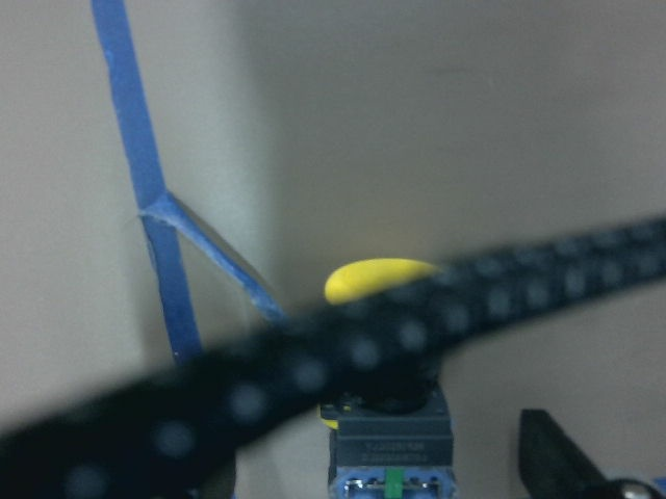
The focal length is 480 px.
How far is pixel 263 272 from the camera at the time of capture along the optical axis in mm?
158

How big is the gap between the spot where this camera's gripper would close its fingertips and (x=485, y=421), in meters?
0.04

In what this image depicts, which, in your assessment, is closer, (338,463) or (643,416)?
(338,463)

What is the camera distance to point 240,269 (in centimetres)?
15.8

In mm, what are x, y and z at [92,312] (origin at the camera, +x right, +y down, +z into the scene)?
(-81, 20, 161)

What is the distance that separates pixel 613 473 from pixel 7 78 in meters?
0.24

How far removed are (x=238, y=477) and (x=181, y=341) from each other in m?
0.05

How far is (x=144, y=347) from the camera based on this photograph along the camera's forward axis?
6.42 inches

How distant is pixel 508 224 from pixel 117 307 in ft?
0.43

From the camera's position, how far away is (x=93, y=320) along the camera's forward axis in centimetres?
16.1

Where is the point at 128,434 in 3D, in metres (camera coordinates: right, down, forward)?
(-0.059, 0.052, 0.138)

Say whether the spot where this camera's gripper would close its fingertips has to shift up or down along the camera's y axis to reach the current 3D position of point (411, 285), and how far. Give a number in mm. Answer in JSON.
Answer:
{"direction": "up", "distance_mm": 47}

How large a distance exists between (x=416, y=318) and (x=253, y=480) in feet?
0.28

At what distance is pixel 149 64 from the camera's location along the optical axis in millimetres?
146

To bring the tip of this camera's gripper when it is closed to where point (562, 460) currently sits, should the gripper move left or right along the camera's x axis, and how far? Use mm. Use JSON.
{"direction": "right", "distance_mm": 42}

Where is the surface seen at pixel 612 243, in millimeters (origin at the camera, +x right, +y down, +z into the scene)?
(89, -2, 156)

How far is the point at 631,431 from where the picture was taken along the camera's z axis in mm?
168

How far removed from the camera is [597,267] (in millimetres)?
157

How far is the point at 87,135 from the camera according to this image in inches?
5.90

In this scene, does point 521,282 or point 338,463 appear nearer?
point 338,463

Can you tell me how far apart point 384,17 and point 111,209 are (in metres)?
0.10

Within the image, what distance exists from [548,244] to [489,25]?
2.77 inches

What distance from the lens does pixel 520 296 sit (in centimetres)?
15.9

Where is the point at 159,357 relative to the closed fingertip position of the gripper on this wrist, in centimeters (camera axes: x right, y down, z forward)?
(-7.2, -2.2, 0.3)
